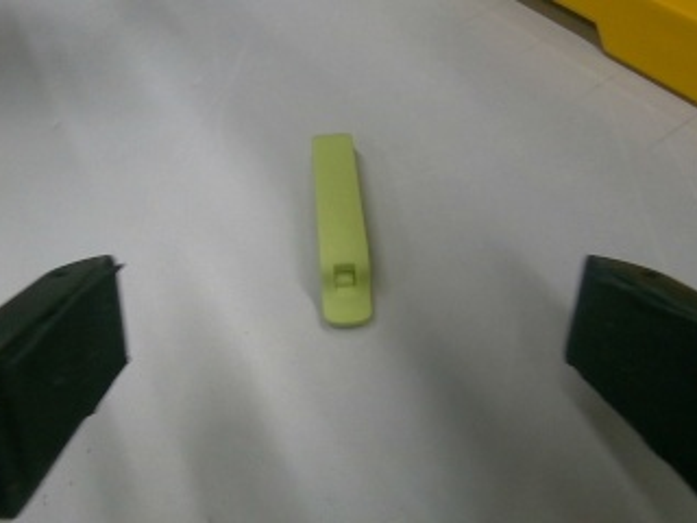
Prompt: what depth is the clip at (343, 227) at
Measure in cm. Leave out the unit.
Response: 13.2

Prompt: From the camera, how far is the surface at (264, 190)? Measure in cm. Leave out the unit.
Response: 15.3

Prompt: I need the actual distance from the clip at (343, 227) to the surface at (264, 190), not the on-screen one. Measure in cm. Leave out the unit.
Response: 3.6

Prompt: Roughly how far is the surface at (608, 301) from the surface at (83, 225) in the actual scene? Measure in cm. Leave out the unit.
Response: 14.2

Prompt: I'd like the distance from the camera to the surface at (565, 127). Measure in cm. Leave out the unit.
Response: 17.1

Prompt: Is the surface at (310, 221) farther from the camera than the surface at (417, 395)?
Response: Yes

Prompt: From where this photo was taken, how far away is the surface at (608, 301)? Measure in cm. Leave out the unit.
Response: 8.6

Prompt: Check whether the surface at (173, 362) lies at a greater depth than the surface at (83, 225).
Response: No

